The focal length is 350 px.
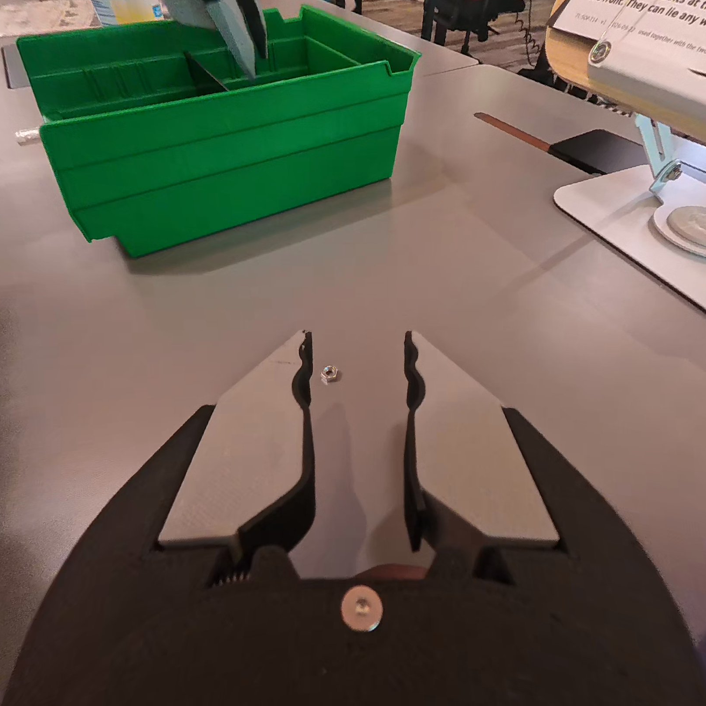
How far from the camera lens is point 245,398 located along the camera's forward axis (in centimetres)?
9.6

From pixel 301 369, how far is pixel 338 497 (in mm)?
101

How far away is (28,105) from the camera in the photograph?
0.505 metres

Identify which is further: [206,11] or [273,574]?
[206,11]

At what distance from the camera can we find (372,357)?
236mm

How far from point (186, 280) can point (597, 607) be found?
0.304 m

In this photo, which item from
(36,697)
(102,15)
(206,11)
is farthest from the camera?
(102,15)

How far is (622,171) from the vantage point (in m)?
0.383

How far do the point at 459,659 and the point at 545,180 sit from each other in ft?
1.466

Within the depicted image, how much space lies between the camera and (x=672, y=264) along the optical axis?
28.8cm

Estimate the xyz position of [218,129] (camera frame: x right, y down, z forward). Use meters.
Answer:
(-0.097, -0.161, 0.265)

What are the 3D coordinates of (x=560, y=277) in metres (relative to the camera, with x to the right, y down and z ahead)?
(0.169, -0.060, 0.285)

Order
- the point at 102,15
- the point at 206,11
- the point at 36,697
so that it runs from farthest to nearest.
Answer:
1. the point at 102,15
2. the point at 206,11
3. the point at 36,697

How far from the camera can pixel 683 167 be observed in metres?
0.399

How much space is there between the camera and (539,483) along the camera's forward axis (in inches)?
2.78

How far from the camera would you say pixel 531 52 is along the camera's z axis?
10.311 ft

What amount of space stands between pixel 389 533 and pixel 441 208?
0.979ft

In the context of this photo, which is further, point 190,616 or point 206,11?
point 206,11

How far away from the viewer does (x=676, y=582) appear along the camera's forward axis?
154 mm

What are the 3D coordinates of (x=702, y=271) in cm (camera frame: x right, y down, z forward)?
(28.5, -6.5, 28.3)

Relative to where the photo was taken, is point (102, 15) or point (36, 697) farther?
point (102, 15)

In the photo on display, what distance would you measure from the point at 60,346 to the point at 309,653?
281mm

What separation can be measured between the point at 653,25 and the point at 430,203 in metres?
0.179
